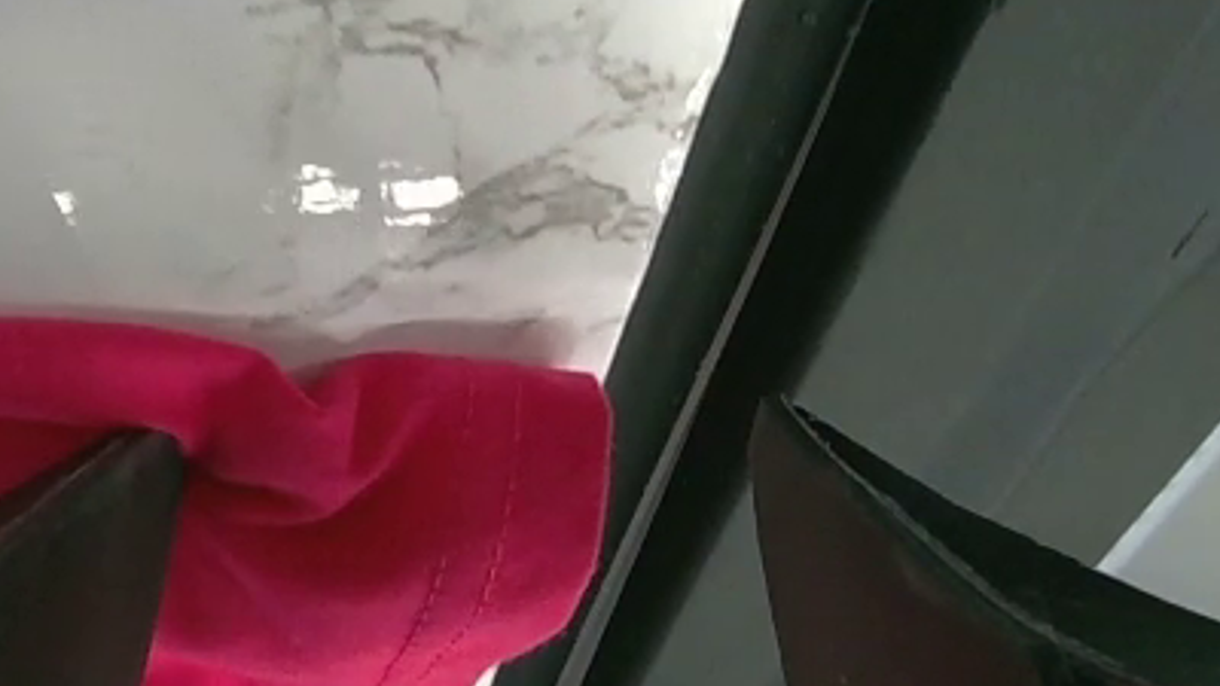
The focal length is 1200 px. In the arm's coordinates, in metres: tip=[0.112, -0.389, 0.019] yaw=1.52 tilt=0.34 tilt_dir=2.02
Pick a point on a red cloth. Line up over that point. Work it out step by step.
Red cloth: at (394, 510)
Going straight down, the gripper lands at: (455, 428)
Error right in the image ~ -0.010 m
Error up in the image ~ -0.007 m
Image right, in the arm's axes = (cos(yaw), sin(yaw)) = (cos(1.52), sin(1.52)) = (0.051, 0.999)
Image up, in the arm's axes = (-sin(yaw), cos(yaw)) = (-0.999, 0.051)
Move = error right * image right + error up * image up = -0.010 * (0.051, 0.999) + (-0.007) * (-0.999, 0.051) = (0.006, -0.010) m
Target = tip + move = (0.112, -0.389) + (0.006, -0.010) = (0.118, -0.399) m
Distance to move = sqrt(0.006**2 + (-0.010)**2) = 0.012 m
Already lined up (within 0.02 m)? 0.012 < 0.02, so yes
